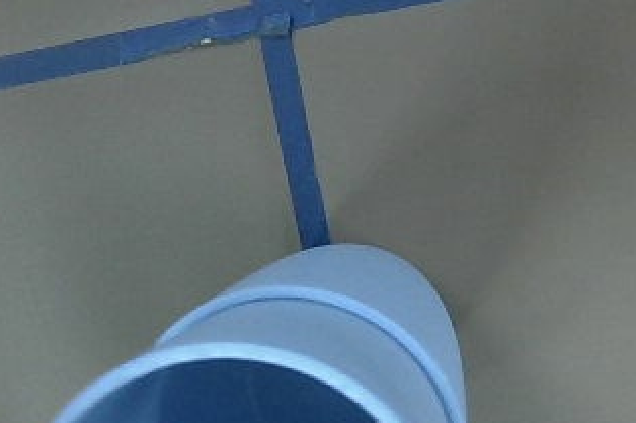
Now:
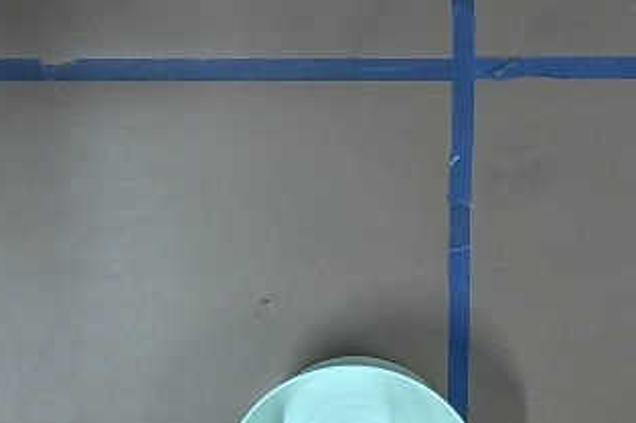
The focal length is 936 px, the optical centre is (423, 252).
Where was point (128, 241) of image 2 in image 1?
out of view
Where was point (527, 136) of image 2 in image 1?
out of view
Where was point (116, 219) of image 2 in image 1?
out of view
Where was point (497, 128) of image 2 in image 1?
out of view
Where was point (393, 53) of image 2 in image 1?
out of view
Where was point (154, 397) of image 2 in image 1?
out of view
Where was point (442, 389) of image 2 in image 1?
out of view
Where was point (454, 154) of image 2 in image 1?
out of view
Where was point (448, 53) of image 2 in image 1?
out of view
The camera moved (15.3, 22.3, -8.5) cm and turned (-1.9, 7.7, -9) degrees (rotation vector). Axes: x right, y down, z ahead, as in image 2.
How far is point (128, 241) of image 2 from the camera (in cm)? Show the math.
Same point in image 1: out of view, so can't triangulate
Depth by eye ≈ 44.3 cm
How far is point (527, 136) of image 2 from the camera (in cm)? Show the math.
Same point in image 1: out of view, so can't triangulate
Depth by eye ≈ 43.5 cm
